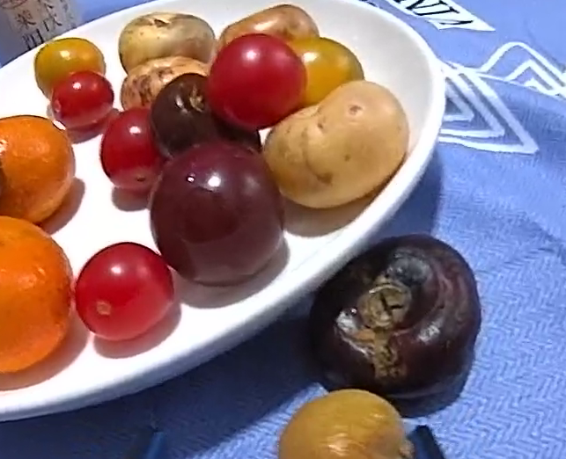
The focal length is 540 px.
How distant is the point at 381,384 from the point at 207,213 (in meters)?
0.06

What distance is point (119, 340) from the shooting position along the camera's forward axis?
139 mm

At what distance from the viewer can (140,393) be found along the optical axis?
146mm

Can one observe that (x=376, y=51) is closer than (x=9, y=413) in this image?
No

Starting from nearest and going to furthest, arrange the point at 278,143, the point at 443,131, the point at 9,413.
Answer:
1. the point at 9,413
2. the point at 278,143
3. the point at 443,131

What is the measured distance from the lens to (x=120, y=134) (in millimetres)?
184

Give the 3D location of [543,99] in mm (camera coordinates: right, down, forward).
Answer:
(104, -55, 196)

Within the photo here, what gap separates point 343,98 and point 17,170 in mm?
115

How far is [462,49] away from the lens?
10.17 inches

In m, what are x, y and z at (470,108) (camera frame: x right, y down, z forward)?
(0.077, -0.052, 0.211)

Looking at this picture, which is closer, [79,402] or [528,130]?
[79,402]

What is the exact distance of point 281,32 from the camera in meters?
0.21

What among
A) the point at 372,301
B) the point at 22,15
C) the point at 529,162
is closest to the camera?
the point at 372,301

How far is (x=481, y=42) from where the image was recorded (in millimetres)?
261

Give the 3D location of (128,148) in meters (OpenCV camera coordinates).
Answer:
(-0.054, -0.029, 0.183)

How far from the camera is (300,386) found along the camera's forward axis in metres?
0.14

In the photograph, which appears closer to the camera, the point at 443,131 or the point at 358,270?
the point at 358,270

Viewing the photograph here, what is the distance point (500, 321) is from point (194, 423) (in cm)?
9.0

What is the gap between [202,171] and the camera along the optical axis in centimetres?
14.1

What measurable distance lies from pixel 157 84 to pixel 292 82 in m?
0.06

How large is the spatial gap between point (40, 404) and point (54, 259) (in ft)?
0.15

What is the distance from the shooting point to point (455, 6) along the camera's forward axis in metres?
0.30

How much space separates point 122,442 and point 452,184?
0.14m
